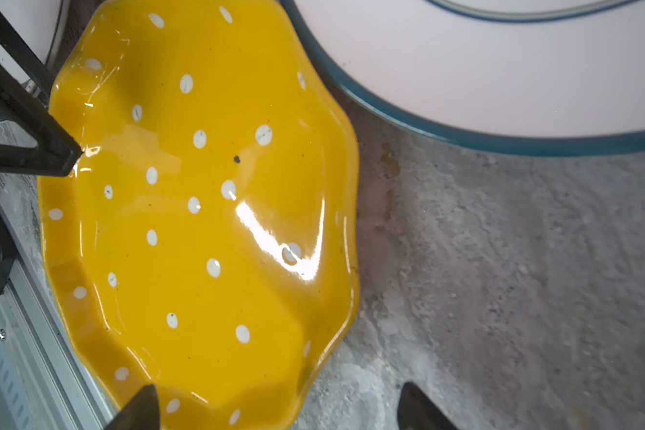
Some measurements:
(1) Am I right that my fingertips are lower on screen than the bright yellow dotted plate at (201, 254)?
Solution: Yes.
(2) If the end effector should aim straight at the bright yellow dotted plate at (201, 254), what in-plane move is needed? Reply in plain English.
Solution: About 0.034m left and 0.002m up.
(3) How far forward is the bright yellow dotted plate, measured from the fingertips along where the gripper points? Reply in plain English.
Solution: Still 0.070m.
